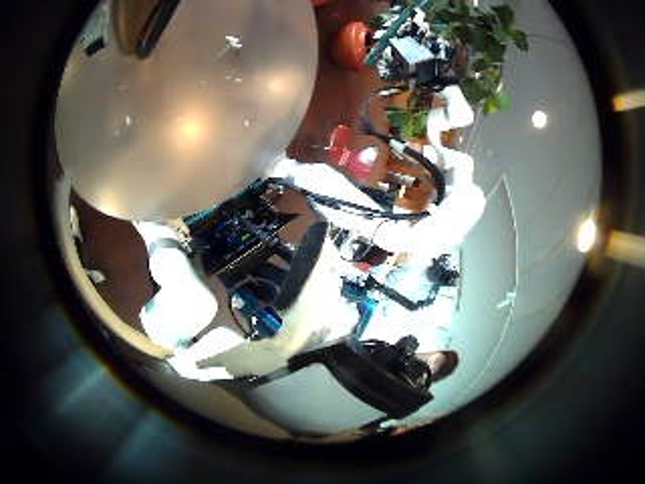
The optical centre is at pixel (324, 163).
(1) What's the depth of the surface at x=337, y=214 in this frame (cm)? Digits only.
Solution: 34.3
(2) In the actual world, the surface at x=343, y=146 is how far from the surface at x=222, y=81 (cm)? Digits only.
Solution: 157.8
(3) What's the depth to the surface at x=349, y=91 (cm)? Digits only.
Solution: 240.3
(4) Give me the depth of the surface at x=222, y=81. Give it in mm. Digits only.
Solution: 298
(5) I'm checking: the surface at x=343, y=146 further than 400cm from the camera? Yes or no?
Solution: No
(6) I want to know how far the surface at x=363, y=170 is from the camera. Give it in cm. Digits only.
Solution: 159.4
